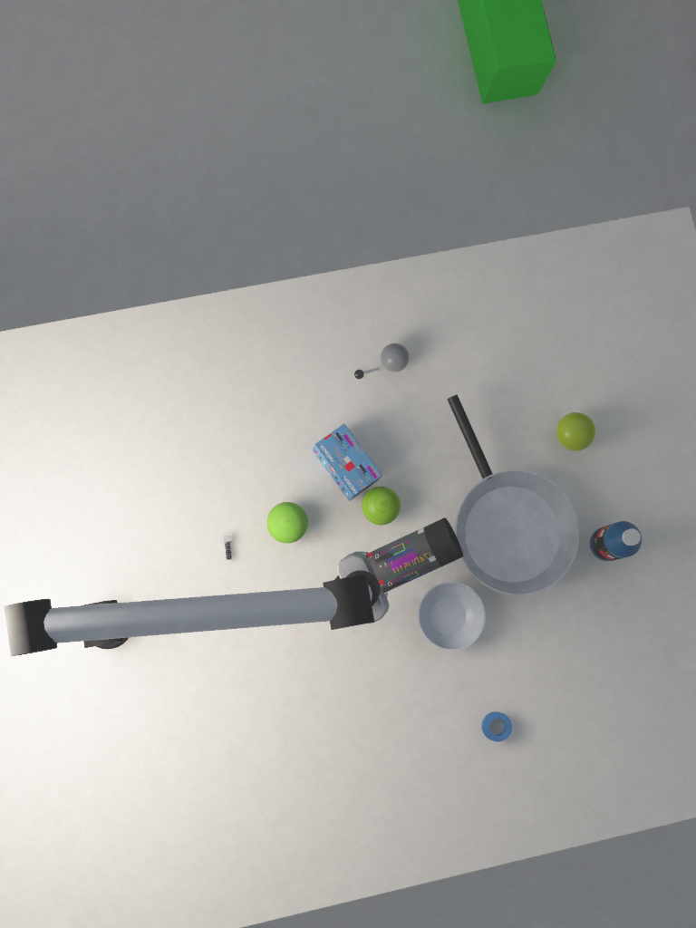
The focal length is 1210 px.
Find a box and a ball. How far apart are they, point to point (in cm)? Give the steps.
Box: pixel (346, 462), depth ≈ 225.0 cm
Ball: pixel (394, 357), depth ≈ 231.0 cm
Gap across the image ≈ 22.1 cm
Depth gap = 231.0 - 225.0 = 6.0 cm
Distance = sqrt(gap across the image^2 + depth gap^2) = sqrt(22.1^2 + 6.0^2) = 22.9 cm
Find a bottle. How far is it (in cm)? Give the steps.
Position in the image: (615, 541)
Opposite edges: (611, 524), (620, 558)
Size in the image = sqrt((620 - 611)^2 + (558 - 524)^2) = 35 px
Physical size ≈ 6.5 cm
Depth = focal length * physical size / size in the image = 1210 * 6.5 / 35 = 224.7 cm
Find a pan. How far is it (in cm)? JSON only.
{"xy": [514, 525], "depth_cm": 233.4}
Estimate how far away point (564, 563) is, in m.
2.303
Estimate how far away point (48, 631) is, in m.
1.744
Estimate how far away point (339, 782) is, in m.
2.238
